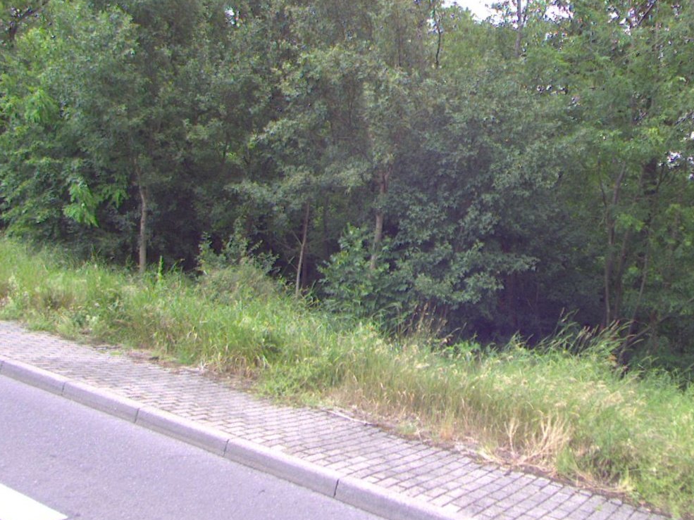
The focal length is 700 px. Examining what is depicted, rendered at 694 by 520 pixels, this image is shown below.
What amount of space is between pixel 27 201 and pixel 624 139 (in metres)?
14.3

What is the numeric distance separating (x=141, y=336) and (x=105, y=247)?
320 inches

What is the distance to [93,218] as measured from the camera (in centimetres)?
1559

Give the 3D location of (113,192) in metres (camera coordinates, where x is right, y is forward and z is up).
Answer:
(-5.26, 16.59, 1.47)

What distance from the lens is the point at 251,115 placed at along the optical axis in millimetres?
14832

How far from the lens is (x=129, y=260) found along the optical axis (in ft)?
53.8

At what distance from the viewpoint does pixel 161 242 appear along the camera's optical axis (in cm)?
1647

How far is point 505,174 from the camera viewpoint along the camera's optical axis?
35.5 ft

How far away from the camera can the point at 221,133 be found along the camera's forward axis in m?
14.6

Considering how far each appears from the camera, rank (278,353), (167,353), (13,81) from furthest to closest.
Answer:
1. (13,81)
2. (167,353)
3. (278,353)

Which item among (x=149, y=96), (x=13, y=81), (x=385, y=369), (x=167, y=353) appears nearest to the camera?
(x=385, y=369)

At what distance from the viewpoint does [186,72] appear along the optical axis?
15.0 meters

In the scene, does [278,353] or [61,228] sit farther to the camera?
[61,228]

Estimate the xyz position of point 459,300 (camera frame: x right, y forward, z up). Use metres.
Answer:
(1.77, 10.72, -0.61)

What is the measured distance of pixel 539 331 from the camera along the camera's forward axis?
14.0 meters

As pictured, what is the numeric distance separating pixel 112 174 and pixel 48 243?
267 centimetres

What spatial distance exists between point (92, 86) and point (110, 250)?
3.54m

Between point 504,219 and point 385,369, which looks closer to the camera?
point 385,369

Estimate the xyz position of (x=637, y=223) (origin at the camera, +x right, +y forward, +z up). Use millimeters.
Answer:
(4929, 11337, 599)

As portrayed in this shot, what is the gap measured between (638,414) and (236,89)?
430 inches

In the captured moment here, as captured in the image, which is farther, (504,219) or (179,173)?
(179,173)

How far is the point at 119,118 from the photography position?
46.5 feet

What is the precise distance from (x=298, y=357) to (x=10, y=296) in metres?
4.89
